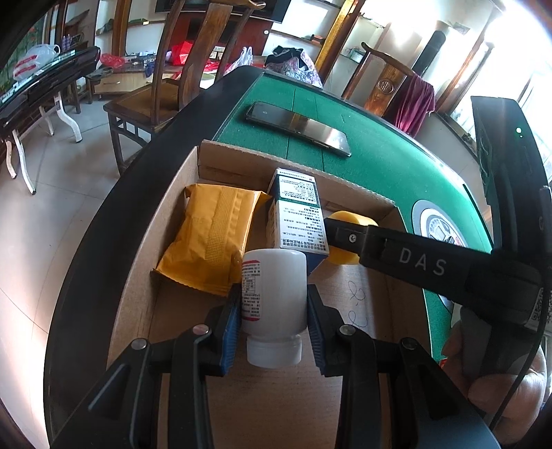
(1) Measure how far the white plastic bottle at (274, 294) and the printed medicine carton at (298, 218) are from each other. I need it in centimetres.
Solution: 5.8 cm
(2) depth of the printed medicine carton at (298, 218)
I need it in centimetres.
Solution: 13.8 cm
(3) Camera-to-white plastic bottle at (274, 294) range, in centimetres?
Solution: 9.8 cm
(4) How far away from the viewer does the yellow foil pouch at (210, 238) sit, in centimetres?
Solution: 12.1 cm
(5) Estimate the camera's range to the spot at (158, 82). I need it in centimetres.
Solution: 46.6 cm
